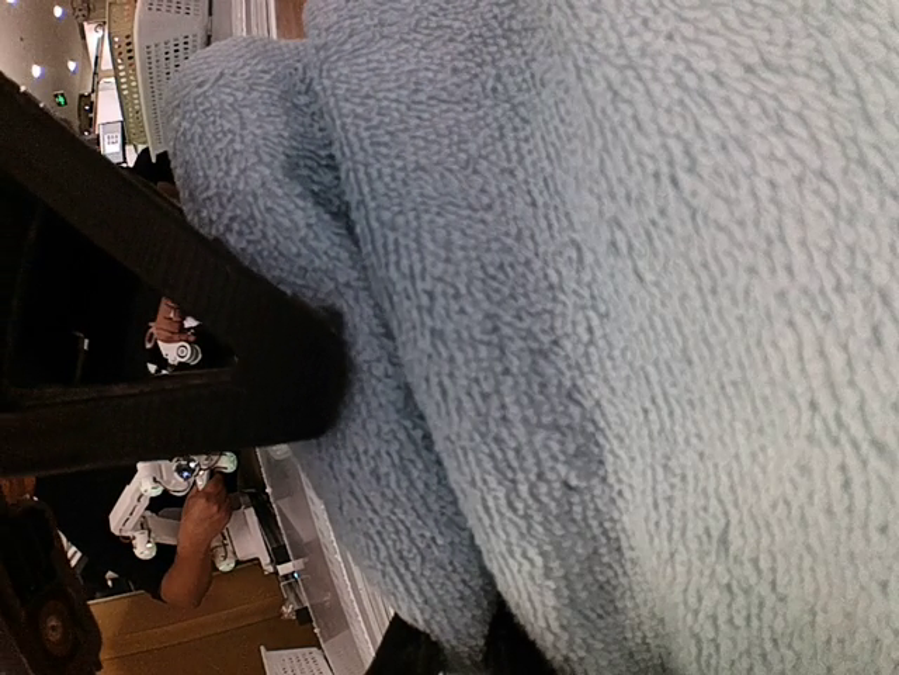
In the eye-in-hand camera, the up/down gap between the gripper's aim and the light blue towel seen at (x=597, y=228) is 3 inches up.
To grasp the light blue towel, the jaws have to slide right.
